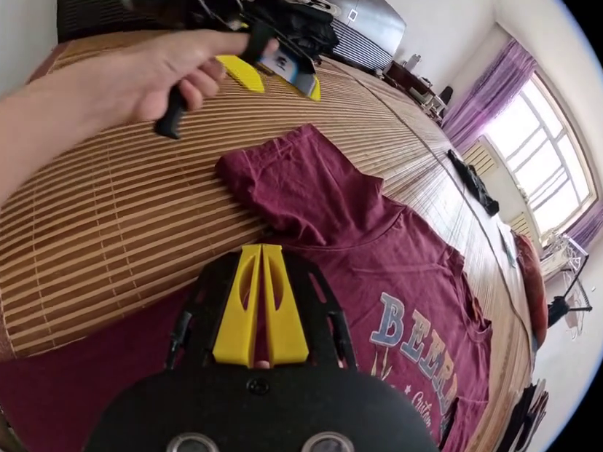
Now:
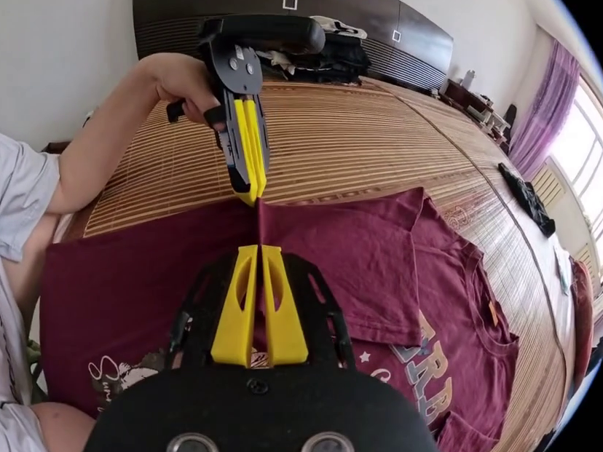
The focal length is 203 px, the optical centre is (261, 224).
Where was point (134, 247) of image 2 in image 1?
[115, 377]
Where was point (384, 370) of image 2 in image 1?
[419, 392]
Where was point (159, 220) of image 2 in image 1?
[135, 321]
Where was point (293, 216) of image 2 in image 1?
[325, 268]
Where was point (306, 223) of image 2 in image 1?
[339, 273]
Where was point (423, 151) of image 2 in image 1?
[399, 148]
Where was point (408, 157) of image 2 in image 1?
[391, 157]
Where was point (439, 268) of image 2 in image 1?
[440, 283]
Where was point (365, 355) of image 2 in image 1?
[407, 388]
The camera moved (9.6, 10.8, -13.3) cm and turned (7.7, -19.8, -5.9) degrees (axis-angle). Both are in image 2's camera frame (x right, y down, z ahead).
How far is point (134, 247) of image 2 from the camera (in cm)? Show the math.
Same point in image 1: (115, 377)
Lens distortion: too large to triangulate
Depth by eye ≈ 27.7 cm
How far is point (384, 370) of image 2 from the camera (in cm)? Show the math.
Same point in image 1: (419, 392)
Lens distortion: too large to triangulate
Depth by eye ≈ 19.4 cm
